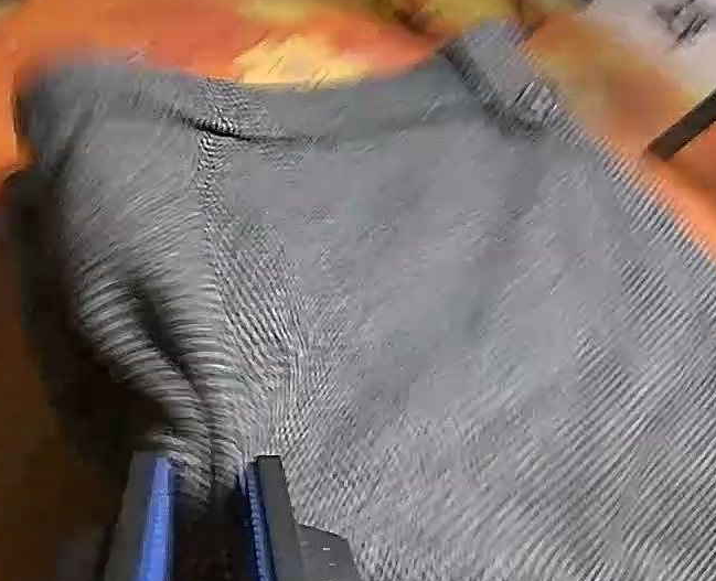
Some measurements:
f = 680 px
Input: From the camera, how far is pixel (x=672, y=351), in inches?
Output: 8.7 in
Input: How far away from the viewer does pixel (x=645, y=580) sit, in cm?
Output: 16.5 cm
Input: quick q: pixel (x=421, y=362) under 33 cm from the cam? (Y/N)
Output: Y
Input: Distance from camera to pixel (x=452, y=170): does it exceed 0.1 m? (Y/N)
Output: Y
